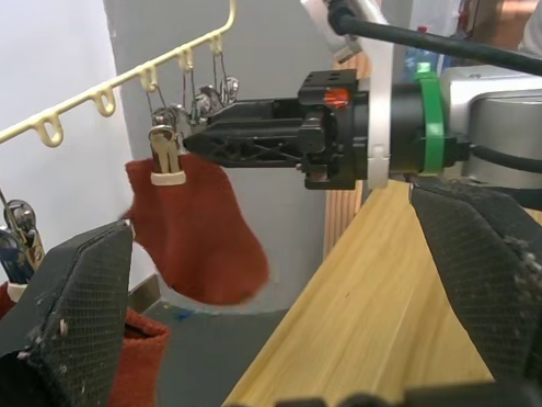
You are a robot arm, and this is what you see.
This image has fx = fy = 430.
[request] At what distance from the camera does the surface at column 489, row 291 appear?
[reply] 79 mm from the camera.
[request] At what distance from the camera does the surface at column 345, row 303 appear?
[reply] 454 mm from the camera.
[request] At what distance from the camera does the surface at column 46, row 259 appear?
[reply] 80 mm from the camera.
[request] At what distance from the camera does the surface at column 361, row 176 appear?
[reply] 233 mm from the camera.
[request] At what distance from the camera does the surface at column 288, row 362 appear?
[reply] 386 mm from the camera.
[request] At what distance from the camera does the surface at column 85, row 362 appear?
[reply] 73 mm from the camera.
